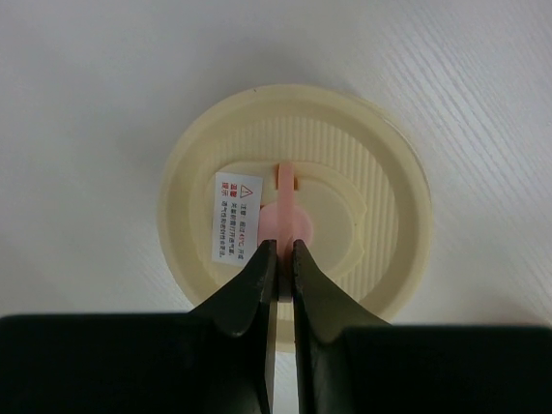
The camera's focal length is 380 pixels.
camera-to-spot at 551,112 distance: 21.5 cm
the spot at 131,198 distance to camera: 22.6 cm
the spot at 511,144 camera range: 21.9 cm
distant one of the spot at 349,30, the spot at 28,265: the spot at 28,265
